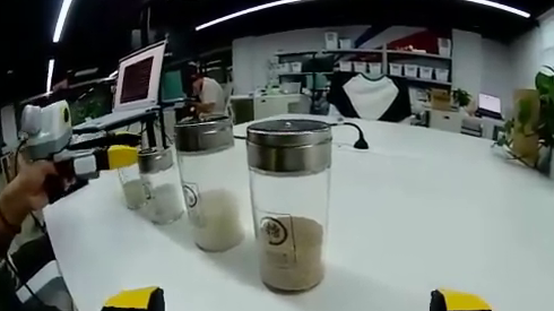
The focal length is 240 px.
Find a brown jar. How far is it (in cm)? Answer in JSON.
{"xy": [291, 206], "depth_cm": 14.2}
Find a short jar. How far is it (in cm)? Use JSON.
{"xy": [157, 188], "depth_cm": 24.2}
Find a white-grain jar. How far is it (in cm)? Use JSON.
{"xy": [209, 188], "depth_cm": 19.3}
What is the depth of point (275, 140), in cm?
12.6
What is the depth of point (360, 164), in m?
0.450
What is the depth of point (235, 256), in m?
0.212
